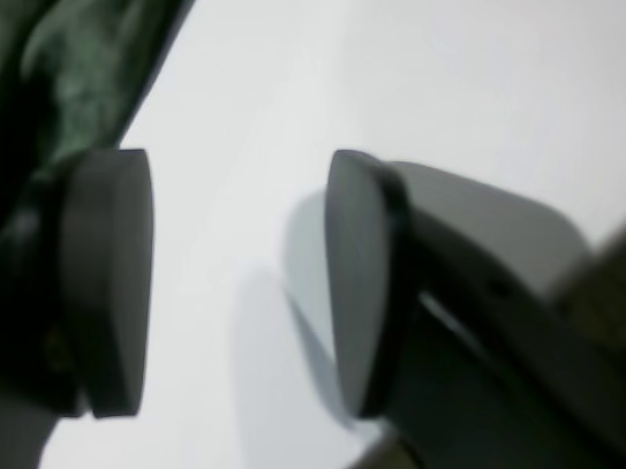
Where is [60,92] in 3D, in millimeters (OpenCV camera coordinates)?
(-86, -48, 209)

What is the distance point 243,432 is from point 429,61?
9.6cm

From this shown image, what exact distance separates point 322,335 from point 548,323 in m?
0.07

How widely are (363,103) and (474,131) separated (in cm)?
2.7

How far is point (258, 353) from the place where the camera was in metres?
0.15

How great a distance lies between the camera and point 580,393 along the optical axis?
6.0 cm

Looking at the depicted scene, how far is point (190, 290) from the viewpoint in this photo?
17.1 centimetres

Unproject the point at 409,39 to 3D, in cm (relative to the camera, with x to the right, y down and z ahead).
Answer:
(1.8, -3.8, 12.4)

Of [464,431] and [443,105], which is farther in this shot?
[443,105]

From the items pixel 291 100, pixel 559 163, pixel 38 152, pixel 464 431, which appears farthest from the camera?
pixel 38 152

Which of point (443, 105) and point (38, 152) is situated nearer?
point (443, 105)

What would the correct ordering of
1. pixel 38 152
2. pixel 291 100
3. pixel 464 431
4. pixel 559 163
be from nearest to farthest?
pixel 464 431, pixel 559 163, pixel 291 100, pixel 38 152

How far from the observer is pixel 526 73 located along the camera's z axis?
0.11 m

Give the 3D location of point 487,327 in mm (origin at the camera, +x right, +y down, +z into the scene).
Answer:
(19, 10, 70)

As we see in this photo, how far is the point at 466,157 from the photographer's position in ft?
0.38

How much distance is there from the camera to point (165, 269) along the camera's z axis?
0.18m

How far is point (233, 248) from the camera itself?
159 millimetres

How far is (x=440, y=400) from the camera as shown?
3.05 inches

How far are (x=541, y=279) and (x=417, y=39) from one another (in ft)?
0.17

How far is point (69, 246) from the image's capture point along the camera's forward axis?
0.277 ft

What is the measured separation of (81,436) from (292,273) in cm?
11.6

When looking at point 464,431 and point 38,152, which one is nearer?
point 464,431

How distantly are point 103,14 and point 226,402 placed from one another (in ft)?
0.37
